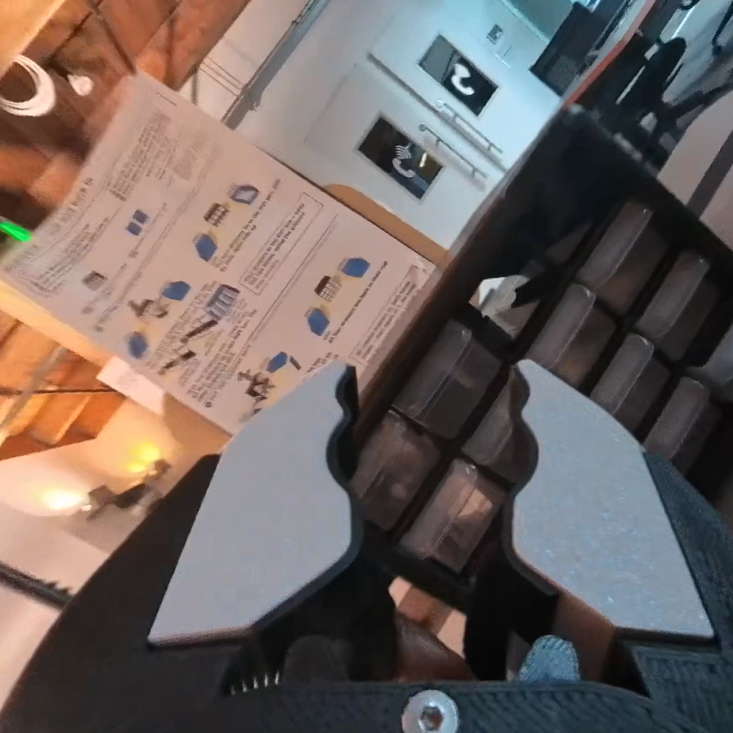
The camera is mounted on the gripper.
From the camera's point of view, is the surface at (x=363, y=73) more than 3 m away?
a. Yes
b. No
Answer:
a
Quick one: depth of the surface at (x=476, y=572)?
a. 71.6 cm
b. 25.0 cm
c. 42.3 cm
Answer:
b
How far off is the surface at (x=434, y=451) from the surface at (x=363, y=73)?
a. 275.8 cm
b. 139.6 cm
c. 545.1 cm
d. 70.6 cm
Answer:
c
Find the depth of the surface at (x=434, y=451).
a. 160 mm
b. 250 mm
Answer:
b
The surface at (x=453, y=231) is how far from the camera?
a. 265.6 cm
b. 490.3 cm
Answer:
b
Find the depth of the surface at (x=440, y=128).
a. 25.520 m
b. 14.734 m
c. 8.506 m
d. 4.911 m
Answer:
d
